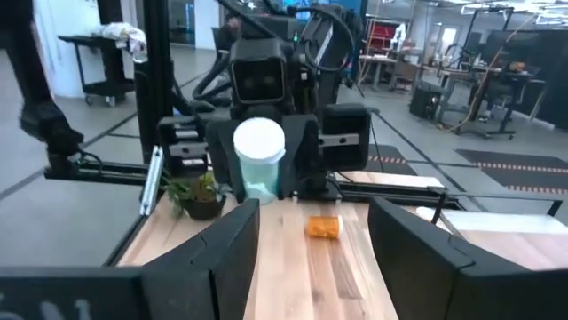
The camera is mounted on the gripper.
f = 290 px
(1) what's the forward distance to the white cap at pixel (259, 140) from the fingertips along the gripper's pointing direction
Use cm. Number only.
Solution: 4.9
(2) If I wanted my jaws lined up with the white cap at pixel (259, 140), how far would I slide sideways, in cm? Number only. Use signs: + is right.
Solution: -2.5
